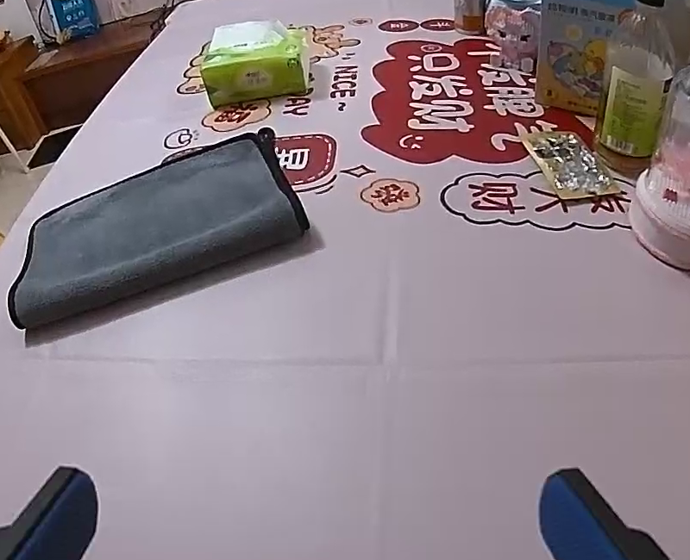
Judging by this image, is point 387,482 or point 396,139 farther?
point 396,139

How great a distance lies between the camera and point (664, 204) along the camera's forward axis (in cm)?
40.1

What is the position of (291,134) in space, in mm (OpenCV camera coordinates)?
(-62, -172, 603)

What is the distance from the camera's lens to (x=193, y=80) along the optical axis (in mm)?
749

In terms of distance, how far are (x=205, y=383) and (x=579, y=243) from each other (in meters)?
0.343

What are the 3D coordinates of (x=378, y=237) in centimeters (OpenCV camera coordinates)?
(3.0, -3.8, 47.2)

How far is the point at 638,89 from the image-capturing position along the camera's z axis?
42.8 centimetres

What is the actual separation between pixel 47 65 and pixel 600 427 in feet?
8.518

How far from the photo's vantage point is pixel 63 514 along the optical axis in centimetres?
8.7

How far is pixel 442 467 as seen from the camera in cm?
32.7

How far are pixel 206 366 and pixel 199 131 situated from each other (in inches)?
14.19

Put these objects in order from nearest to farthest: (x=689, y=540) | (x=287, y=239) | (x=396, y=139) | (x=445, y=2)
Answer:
(x=689, y=540), (x=287, y=239), (x=396, y=139), (x=445, y=2)

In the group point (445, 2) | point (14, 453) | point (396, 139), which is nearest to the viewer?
point (14, 453)

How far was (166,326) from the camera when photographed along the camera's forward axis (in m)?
0.430

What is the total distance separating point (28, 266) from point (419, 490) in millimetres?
448

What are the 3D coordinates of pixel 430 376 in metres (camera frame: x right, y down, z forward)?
(0.062, 0.069, 0.373)

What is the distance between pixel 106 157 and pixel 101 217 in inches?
5.94

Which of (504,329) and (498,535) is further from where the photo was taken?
(504,329)

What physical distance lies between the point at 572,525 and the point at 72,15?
2826mm

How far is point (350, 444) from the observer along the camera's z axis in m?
0.344

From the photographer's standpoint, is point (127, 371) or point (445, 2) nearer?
point (127, 371)

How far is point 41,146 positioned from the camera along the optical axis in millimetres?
2237

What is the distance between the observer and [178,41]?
0.884m
